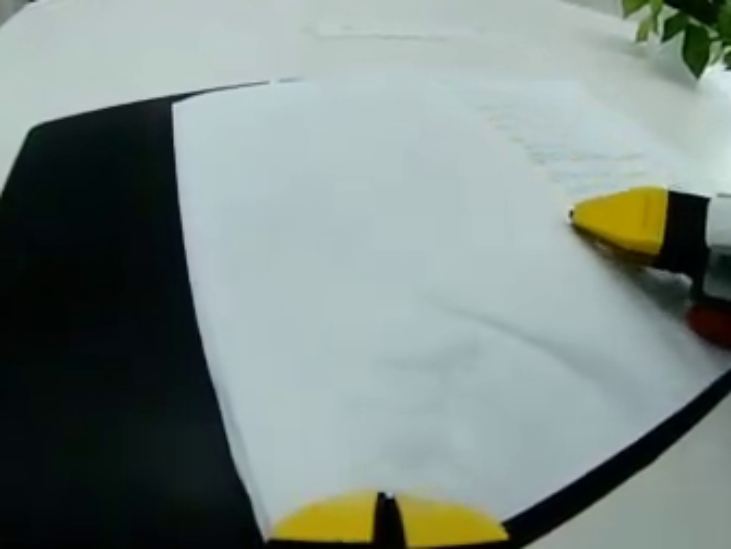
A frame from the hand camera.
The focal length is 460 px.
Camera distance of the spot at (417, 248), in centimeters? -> 19.5cm
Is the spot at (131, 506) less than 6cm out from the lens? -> no
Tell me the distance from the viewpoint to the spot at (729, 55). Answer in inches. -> 24.8in
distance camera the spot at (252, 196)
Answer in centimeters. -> 21.2cm
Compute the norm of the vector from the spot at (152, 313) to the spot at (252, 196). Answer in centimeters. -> 7.8cm
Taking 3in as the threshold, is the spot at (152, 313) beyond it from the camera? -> yes
